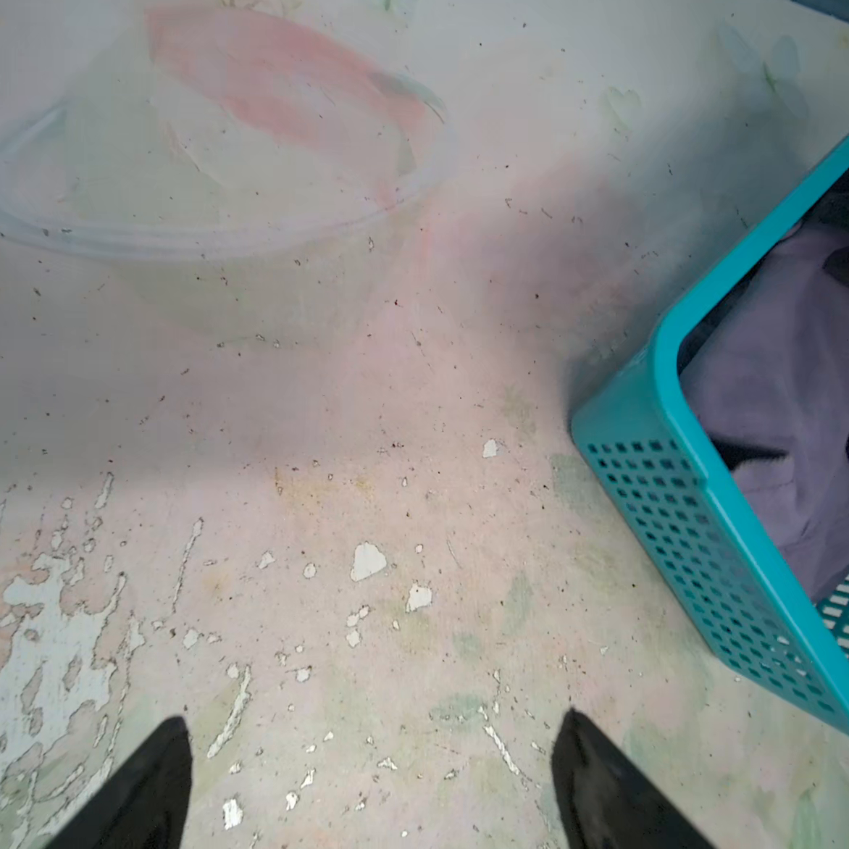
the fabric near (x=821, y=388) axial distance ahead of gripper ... 7.7 inches
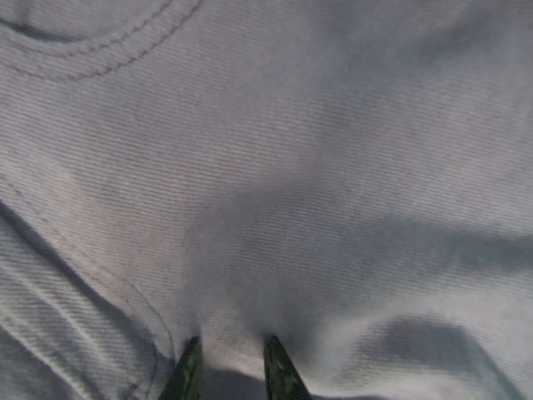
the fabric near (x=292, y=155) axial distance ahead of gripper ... 1.1 inches
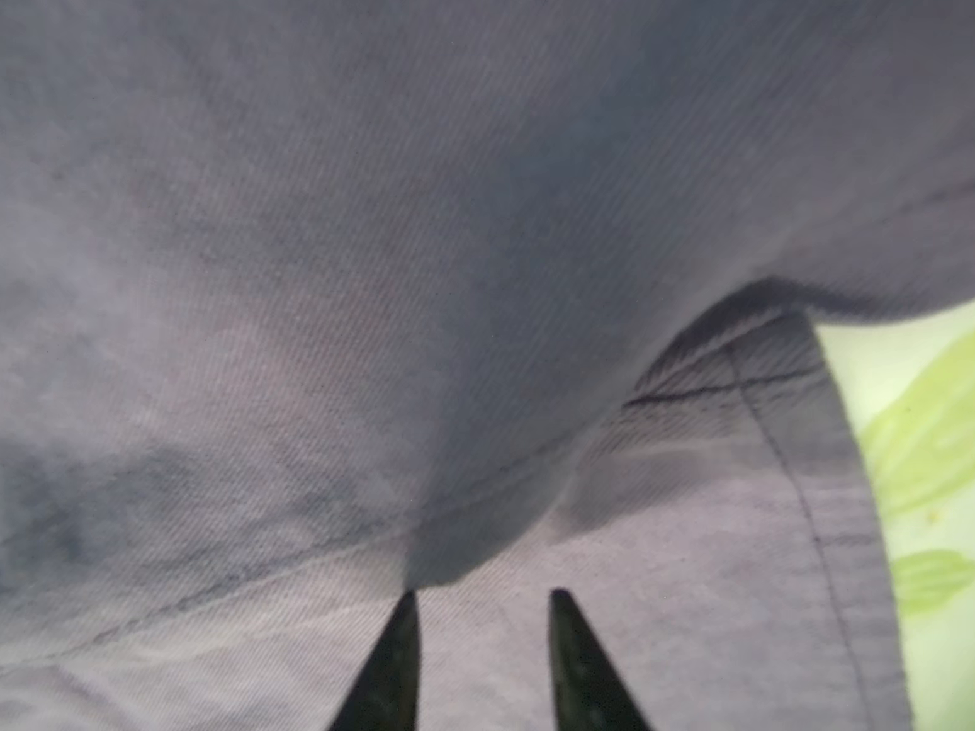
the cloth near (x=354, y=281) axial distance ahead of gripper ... 0.8 inches
